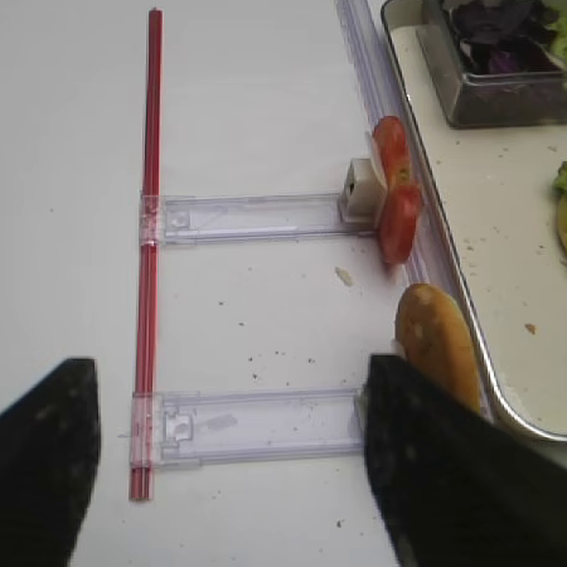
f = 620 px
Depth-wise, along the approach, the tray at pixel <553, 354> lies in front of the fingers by 203 millimetres.
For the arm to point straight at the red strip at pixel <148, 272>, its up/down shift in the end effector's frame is 81 millimetres down.
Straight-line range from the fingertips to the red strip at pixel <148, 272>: 271 millimetres.
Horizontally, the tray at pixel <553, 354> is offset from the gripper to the right.
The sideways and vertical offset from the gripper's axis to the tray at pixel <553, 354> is 184 millimetres right and 110 millimetres down.
